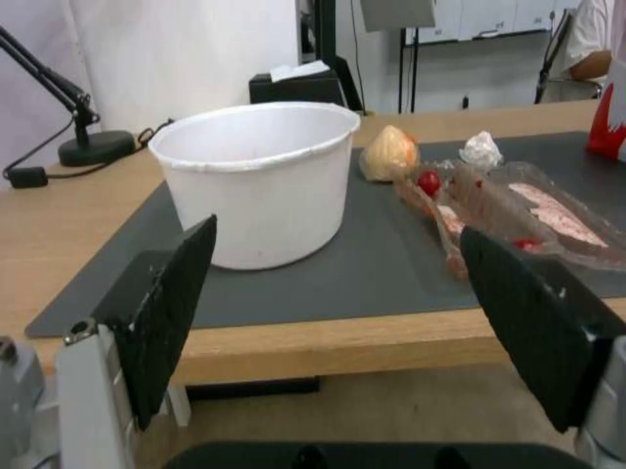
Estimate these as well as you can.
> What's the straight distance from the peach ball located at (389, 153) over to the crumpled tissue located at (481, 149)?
around 5.9 in
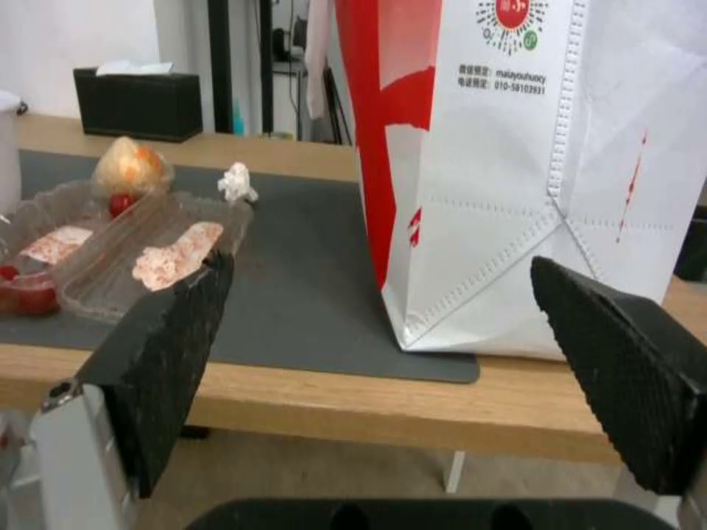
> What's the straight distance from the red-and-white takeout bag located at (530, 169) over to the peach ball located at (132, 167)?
around 18.5 in
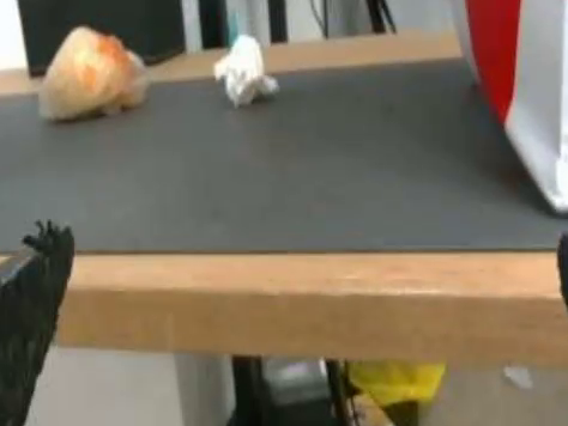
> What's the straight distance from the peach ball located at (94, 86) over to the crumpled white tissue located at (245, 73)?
around 5.3 in
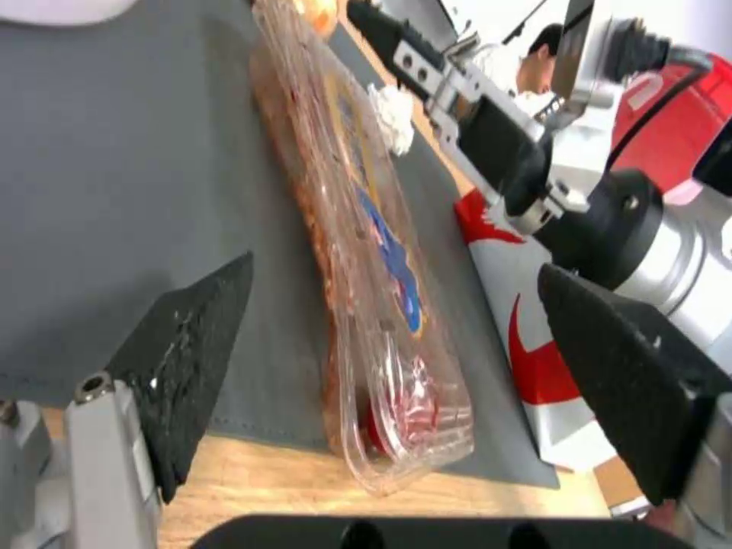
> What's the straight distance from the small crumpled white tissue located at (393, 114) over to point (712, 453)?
around 13.2 in
